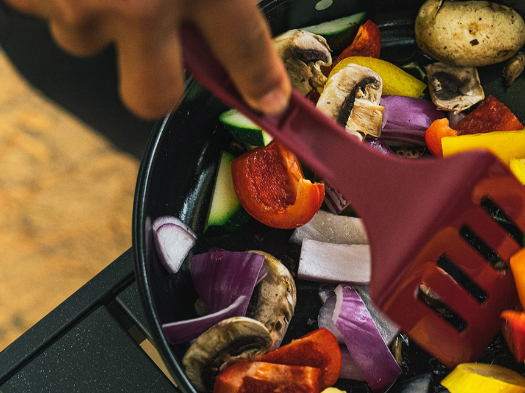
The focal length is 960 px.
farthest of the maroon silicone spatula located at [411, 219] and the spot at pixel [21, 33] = spot at pixel [21, 33]
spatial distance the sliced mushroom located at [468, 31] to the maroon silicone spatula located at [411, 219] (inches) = 4.8
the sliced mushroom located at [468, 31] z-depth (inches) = 18.9
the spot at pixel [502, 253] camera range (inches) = 16.6
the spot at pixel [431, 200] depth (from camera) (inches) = 15.5
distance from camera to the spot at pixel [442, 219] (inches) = 15.6
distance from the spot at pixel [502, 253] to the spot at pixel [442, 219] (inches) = 1.6
